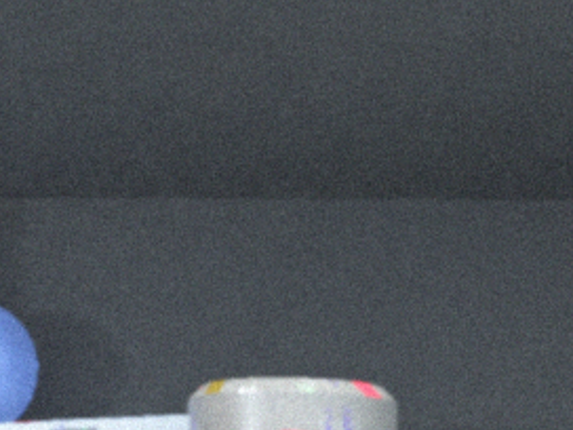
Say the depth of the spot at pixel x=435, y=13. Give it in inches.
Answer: 31.3 in.
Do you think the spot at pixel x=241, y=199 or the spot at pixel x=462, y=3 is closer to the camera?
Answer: The spot at pixel x=462, y=3.
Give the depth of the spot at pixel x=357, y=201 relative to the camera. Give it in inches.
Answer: 38.1 in.
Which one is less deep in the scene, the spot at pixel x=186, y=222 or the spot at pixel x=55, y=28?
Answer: The spot at pixel x=55, y=28.
